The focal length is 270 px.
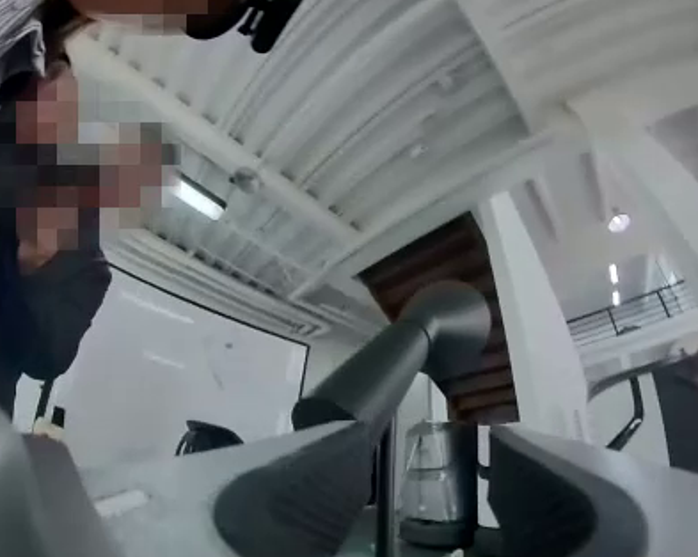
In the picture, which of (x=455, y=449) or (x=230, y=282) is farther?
(x=230, y=282)

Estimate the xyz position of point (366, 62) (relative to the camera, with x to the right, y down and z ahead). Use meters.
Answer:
(0.029, -1.245, 1.351)

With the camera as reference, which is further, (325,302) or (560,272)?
(560,272)

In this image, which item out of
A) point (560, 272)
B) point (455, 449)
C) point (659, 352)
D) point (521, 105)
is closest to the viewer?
point (521, 105)

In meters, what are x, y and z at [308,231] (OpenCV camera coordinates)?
(-0.395, -0.447, 2.627)

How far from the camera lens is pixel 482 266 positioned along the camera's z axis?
2.05m

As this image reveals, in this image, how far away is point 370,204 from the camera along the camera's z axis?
88.07 inches

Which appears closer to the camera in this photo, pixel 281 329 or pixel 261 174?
pixel 261 174

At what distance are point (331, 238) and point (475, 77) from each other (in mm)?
1690

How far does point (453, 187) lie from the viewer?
1647 mm

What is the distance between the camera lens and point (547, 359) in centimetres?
122.3

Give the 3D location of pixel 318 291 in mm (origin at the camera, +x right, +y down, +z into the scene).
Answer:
(-353, 153, 3196)

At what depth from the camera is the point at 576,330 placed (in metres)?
5.00

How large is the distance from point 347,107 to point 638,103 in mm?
1759

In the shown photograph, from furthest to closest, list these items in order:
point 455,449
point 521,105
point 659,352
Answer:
point 659,352
point 455,449
point 521,105

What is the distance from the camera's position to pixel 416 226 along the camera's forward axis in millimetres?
1982

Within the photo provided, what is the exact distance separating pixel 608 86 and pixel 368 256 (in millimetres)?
2210

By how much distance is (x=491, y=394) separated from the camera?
8.364 ft

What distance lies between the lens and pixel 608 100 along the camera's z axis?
36.75 inches

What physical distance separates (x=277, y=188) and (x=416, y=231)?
3.670 ft

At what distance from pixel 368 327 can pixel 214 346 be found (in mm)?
2309

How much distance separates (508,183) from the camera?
151.5 cm

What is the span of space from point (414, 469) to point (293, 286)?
232.2cm
